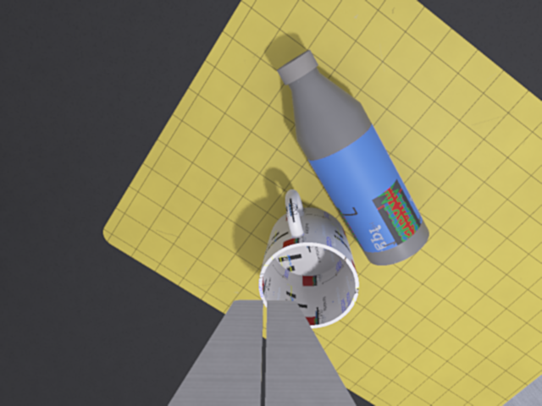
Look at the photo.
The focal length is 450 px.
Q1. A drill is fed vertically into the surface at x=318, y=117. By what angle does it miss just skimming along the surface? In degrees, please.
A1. 65

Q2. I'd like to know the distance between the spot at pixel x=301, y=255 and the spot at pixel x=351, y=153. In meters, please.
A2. 0.136

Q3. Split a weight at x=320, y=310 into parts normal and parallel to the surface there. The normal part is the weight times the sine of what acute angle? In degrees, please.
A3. 1

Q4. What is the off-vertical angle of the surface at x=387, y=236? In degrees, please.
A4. 86

